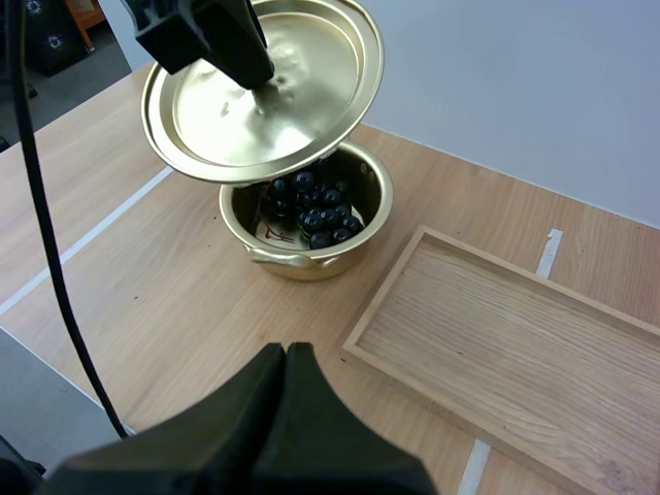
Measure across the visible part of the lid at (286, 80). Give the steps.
Actual span ≈ 16.4 cm
Endpoints: (163, 158), (375, 25)
Apparent span = √((375 - 163)² + (158 - 25)²) = 250 px
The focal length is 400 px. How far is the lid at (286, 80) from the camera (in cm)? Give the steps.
Distance = focal length × actual span / apparent span = 400 × 16.4 / 250 = 26.2 cm
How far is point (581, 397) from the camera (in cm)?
32.4
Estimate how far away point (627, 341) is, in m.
0.352
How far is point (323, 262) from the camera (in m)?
0.348
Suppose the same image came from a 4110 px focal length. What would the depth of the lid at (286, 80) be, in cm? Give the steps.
Distance = focal length × actual span / apparent span = 4110 × 16.4 / 250 = 269.6 cm
